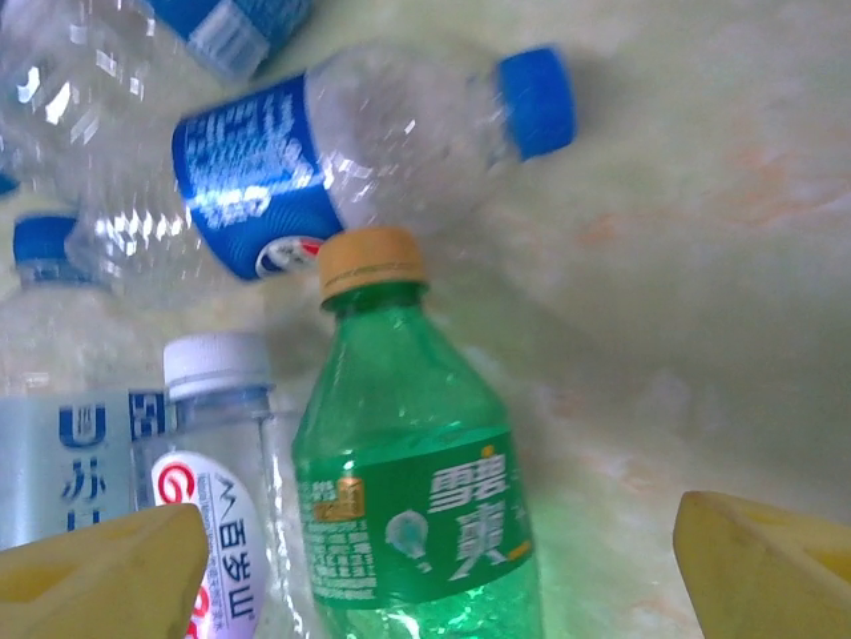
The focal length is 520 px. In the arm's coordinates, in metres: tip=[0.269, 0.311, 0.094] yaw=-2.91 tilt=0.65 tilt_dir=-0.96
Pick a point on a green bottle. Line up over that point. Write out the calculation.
Green bottle: pixel (420, 546)
Spot straight below the gripper: (468, 499)
Gap right in the image ≈ -0.010 m
Gap up in the image ≈ -0.010 m
Image right, in the arm's axes = (cos(yaw), sin(yaw)) = (cos(-2.91), sin(-2.91)) = (-0.973, -0.230)
Image up, in the arm's axes = (-sin(yaw), cos(yaw)) = (0.230, -0.973)
Move = gap right × image right + gap up × image up = -0.010 × (-0.973, -0.230) + (-0.010) × (0.230, -0.973) = (0.007, 0.012) m
Goal = tip + move = (0.269, 0.311) + (0.007, 0.012) = (0.276, 0.323) m
Distance to move = √(0.007² + 0.012²) = 0.014 m
Lined up before the move (within 0.02 m)? 0.014 < 0.02, so yes
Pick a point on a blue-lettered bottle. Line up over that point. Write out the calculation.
Blue-lettered bottle: pixel (81, 378)
Spot straight below the gripper: (468, 499)
Gap right in the image ≈ -0.125 m
Gap up in the image ≈ 0.032 m
Image right, in the arm's axes = (cos(yaw), sin(yaw)) = (cos(-2.91), sin(-2.91)) = (-0.973, -0.230)
Image up, in the arm's axes = (-sin(yaw), cos(yaw)) = (0.230, -0.973)
Move = gap right × image right + gap up × image up = -0.125 × (-0.973, -0.230) + 0.032 × (0.230, -0.973) = (0.129, -0.002) m
Goal = tip + move = (0.269, 0.311) + (0.129, -0.002) = (0.398, 0.309) m
Distance to move = √(0.129² + (-0.002)²) = 0.129 m
Lined up before the move (within 0.02 m)? 0.129 ≥ 0.02, so no
